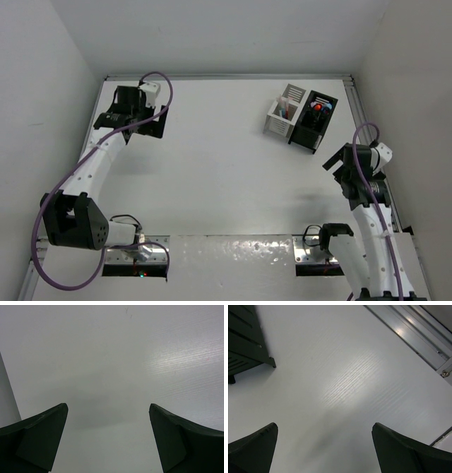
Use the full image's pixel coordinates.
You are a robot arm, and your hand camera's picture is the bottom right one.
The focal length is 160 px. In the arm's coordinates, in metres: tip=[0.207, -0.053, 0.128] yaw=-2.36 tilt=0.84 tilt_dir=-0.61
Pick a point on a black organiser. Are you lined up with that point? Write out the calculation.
Black organiser: pixel (229, 340)
Going straight down, the gripper lands at: (340, 412)
Error right in the picture ≈ -0.131 m
Error up in the picture ≈ 0.102 m
Picture right, in the arm's axes = (cos(yaw), sin(yaw)) = (cos(-2.36), sin(-2.36)) = (-0.710, -0.704)
Picture up, in the arm's axes = (-sin(yaw), cos(yaw)) = (0.704, -0.710)
Move = error right × picture right + error up × picture up = -0.131 × (-0.710, -0.704) + 0.102 × (0.704, -0.710) = (0.165, 0.020) m
New position = tip + move = (0.207, -0.053) + (0.165, 0.020) = (0.372, -0.033) m
Length of the move = √(0.165² + 0.020²) = 0.166 m
Lined up (within 0.02 m)? 0.166 ≥ 0.02, so no
